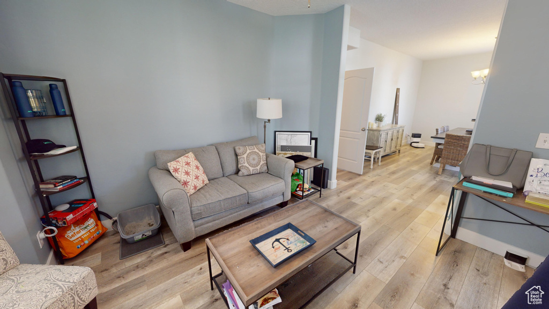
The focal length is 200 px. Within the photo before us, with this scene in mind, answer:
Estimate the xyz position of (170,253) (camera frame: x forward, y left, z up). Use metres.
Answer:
(1.96, 1.01, -0.97)

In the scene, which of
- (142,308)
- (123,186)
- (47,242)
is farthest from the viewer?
(123,186)

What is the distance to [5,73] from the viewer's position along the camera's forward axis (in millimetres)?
1522

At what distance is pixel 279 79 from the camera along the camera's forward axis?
129 inches

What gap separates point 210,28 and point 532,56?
3.12 meters

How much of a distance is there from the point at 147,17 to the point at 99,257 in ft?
8.09

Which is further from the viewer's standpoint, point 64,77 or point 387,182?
point 387,182

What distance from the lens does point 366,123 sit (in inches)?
145

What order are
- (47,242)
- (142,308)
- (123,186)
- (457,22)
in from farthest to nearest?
(457,22), (123,186), (47,242), (142,308)

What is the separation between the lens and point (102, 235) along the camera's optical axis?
2176 millimetres

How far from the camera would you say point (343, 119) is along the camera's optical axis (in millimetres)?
4086

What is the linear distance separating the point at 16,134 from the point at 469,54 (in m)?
8.76

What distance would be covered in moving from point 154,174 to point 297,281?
1.76 m

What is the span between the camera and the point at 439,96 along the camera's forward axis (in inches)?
244

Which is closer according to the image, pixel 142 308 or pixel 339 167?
pixel 142 308

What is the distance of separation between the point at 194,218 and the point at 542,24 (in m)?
3.25

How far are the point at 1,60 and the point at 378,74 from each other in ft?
19.4

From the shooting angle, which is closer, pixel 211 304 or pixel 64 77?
pixel 211 304

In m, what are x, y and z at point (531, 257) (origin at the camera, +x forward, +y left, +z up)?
(1.76, -2.26, -0.91)

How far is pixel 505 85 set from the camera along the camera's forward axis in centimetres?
173

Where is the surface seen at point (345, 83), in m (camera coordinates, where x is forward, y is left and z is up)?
(3.99, -1.40, 1.41)

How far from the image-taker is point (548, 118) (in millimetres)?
1583

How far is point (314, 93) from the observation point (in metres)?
3.29
